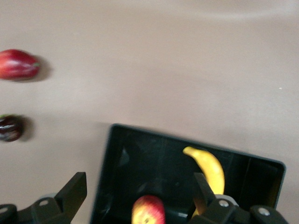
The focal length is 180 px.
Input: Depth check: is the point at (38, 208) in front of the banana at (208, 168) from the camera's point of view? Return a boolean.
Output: True
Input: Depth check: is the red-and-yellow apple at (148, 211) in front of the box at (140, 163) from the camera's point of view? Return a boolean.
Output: True
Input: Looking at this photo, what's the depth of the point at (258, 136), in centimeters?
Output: Around 41.3 centimeters
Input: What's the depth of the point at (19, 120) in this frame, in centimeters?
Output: Around 41.6 centimeters
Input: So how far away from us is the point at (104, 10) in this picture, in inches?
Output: Around 16.6 inches
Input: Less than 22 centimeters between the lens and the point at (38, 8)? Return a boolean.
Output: False
